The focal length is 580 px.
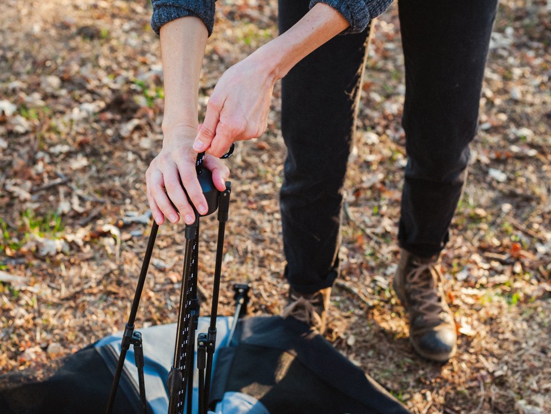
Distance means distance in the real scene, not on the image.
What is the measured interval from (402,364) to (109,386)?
4.62 ft

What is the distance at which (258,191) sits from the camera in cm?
384

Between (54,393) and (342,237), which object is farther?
(342,237)

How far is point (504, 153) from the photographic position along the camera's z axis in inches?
169

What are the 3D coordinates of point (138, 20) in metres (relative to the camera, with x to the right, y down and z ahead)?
(-1.26, -1.71, 5.26)

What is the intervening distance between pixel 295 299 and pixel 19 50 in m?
3.35

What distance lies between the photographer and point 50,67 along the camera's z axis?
14.8 ft

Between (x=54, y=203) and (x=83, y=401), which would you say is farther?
(x=54, y=203)

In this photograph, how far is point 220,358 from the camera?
2458 millimetres

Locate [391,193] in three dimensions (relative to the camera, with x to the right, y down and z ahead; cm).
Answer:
(78, -9, 392)

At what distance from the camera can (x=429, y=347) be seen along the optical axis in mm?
2791

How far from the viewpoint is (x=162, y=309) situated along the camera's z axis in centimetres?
302

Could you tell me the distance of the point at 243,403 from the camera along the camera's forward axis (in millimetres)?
2246

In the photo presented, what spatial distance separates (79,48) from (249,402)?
3618 millimetres

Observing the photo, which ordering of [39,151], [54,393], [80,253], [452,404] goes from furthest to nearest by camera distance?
[39,151] > [80,253] > [452,404] > [54,393]

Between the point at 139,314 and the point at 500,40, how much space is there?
4365mm

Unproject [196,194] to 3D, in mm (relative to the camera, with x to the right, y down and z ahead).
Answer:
(-211, -32, 1520)

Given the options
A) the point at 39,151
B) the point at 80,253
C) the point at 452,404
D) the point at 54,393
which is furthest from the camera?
the point at 39,151

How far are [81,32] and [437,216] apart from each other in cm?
369

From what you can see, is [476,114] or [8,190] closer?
[476,114]

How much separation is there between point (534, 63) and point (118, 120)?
3.71m

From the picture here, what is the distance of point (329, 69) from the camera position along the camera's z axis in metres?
2.10

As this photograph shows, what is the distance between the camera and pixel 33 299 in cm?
298
